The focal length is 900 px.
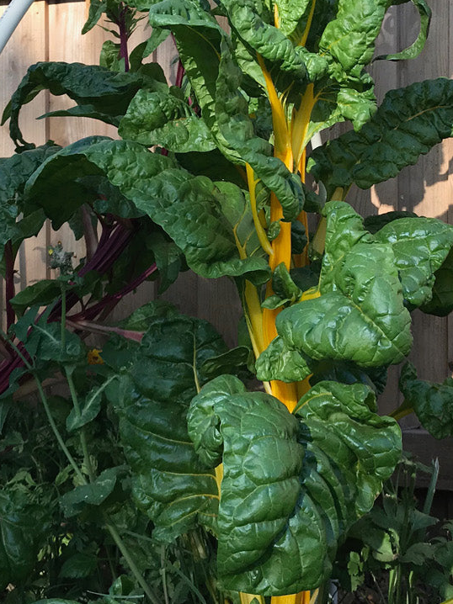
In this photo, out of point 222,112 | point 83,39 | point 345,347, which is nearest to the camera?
point 345,347

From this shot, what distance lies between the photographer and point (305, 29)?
124 centimetres

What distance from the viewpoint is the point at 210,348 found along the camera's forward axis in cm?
134

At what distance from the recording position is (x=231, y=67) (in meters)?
1.16

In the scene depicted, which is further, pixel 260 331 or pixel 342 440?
pixel 260 331

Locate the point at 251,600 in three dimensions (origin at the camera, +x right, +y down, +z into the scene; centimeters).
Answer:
(4, 40, 125)

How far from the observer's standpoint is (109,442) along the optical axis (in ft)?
5.62

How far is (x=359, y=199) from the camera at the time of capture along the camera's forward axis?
6.54 feet

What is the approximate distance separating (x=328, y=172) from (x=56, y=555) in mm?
852

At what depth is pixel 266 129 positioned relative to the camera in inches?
51.6

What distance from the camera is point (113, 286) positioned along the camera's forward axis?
1.78m

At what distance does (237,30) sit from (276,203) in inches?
10.1

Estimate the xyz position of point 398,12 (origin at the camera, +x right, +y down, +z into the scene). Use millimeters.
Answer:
(377, -636, 1920)

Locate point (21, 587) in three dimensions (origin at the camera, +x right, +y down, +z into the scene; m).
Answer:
(-0.35, 0.49, 1.61)

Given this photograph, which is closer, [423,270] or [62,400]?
[423,270]

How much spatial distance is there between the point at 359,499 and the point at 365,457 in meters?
0.05

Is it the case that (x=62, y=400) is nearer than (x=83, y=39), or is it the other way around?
(x=62, y=400)

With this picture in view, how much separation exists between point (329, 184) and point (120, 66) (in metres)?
0.68

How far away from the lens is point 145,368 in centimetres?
132

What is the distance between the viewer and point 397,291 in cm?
98

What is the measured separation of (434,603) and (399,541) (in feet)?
0.50

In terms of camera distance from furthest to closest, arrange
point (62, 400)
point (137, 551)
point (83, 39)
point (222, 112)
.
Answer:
1. point (83, 39)
2. point (62, 400)
3. point (137, 551)
4. point (222, 112)

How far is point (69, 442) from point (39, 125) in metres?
0.92
